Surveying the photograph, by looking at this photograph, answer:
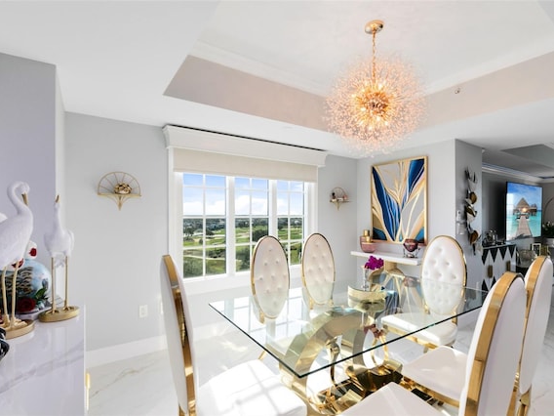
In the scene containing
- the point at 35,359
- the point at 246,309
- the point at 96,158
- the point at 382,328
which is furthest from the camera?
the point at 96,158

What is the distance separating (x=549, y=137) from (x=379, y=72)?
9.03ft

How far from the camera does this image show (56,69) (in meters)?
1.78

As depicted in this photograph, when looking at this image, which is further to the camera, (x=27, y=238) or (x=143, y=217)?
(x=143, y=217)

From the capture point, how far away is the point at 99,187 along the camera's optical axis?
2685 mm

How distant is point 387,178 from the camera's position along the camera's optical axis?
13.3 feet

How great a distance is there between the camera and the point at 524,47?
7.16 ft

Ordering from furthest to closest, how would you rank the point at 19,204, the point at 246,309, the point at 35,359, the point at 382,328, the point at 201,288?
the point at 201,288
the point at 246,309
the point at 382,328
the point at 19,204
the point at 35,359

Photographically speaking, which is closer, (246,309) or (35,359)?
(35,359)

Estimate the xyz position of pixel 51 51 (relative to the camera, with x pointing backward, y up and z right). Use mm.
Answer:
(-1615, 882, -1273)

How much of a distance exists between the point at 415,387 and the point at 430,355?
26.8 inches

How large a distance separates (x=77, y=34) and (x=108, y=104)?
3.36ft

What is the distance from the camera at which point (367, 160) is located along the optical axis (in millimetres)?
4393

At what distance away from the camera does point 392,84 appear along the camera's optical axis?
1887 millimetres

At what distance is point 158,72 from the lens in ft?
6.17

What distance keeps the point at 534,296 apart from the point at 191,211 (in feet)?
9.59

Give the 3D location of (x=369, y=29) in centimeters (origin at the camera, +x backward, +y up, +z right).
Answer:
(-191, 119, 62)

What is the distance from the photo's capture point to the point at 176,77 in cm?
222

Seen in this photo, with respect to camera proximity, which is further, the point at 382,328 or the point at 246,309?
the point at 246,309

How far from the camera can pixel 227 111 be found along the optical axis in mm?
2493

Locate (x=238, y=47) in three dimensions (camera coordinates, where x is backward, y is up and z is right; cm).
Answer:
(-222, 125, -30)

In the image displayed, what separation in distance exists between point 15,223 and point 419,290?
285 centimetres

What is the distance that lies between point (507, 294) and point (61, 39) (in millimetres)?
2340
